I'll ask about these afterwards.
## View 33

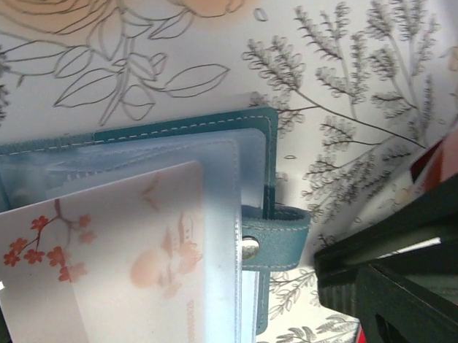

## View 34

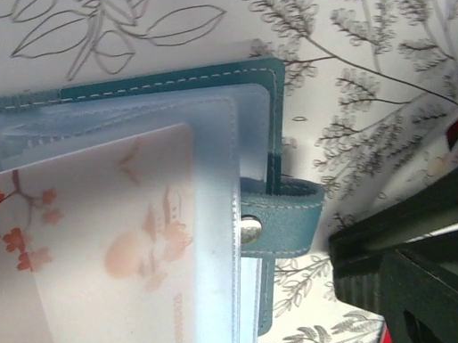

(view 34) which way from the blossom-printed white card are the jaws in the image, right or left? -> right
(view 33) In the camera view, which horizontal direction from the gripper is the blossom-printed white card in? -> left
